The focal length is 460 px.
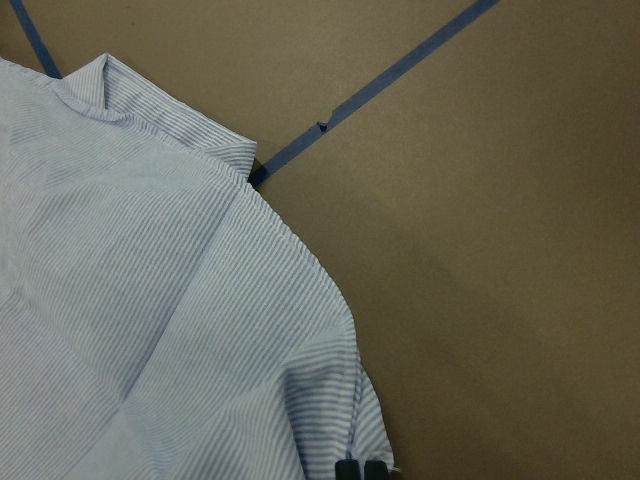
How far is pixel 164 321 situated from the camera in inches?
9.42

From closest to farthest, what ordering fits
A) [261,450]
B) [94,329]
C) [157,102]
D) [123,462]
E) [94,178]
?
[261,450] < [123,462] < [94,329] < [94,178] < [157,102]

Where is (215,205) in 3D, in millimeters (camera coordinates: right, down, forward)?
(-57, -18, 248)

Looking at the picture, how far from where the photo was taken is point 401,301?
228 millimetres

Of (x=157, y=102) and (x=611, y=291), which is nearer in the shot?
(x=611, y=291)

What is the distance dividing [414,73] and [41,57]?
29.8 centimetres

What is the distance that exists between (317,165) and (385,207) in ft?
0.160

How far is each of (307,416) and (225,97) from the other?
0.208 meters

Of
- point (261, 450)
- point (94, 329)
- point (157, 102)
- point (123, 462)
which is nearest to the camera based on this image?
point (261, 450)

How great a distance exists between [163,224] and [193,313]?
0.165 ft

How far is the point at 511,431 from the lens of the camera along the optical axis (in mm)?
197

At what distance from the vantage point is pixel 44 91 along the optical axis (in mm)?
325

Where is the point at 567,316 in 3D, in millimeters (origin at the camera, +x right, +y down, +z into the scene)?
(110, 35, 206)

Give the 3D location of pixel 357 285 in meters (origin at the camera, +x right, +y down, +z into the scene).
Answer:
(0.019, 0.024, 0.236)

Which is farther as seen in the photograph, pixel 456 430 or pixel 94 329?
pixel 94 329

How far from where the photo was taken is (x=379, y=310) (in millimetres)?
229

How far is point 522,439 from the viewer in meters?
0.195

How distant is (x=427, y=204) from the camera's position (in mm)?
241

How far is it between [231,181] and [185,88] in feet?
0.341

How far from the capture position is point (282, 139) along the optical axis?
0.917 feet

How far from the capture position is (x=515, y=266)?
0.719 feet

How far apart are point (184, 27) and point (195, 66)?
0.041 meters
